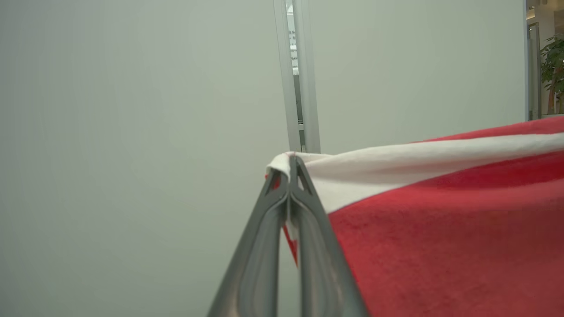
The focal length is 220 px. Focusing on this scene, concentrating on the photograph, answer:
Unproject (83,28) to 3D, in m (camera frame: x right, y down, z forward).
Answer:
(-0.389, -0.243, 0.395)

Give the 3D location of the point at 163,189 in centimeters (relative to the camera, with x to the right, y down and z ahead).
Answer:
(-26.1, 8.0, 46.7)

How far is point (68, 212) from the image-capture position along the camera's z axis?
44.3cm

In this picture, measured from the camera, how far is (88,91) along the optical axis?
0.415 meters

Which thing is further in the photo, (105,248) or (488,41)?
(488,41)

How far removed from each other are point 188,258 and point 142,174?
22.3cm

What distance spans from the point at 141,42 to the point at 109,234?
1.382ft

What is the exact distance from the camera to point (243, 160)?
1.658 feet

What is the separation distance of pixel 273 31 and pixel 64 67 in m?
0.435

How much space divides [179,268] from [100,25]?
54.9cm

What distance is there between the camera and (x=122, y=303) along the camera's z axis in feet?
1.636

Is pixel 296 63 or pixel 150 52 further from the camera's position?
pixel 296 63

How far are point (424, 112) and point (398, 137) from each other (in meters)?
0.093

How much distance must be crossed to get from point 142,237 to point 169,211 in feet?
0.283

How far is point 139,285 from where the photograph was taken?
1.633 feet

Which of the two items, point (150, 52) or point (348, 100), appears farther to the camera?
point (348, 100)

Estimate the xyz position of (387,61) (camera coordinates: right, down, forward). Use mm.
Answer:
(282, -244, 568)

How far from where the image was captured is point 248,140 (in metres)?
0.504

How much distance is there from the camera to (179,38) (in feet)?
1.440

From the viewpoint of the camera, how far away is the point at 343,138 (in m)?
0.577

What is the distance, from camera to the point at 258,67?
0.489 m
